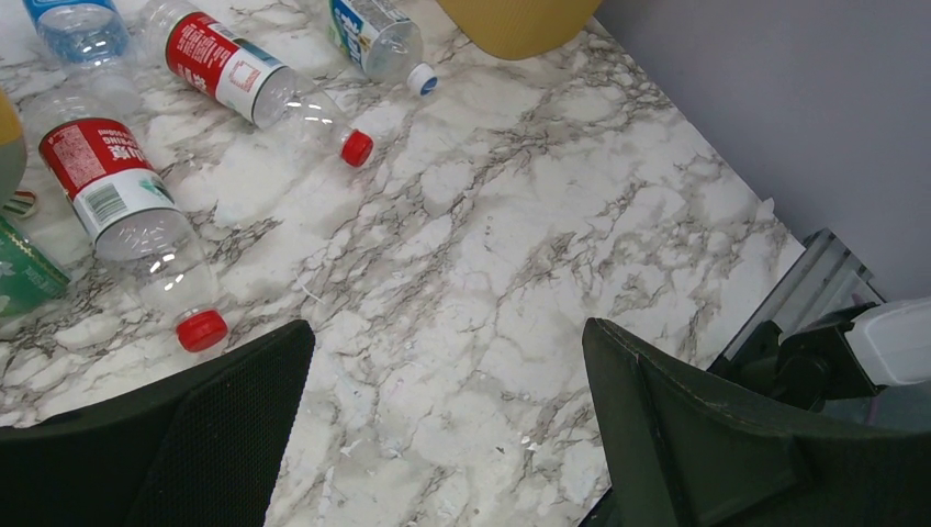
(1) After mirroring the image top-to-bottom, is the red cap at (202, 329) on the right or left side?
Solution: left
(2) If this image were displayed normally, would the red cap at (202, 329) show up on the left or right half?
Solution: left
